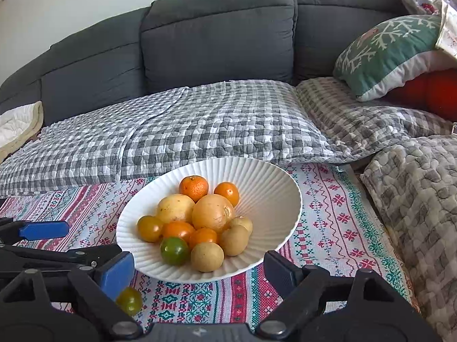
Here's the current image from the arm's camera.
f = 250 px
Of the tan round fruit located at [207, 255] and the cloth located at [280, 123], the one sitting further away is the cloth.
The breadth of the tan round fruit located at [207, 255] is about twenty-eight millimetres.
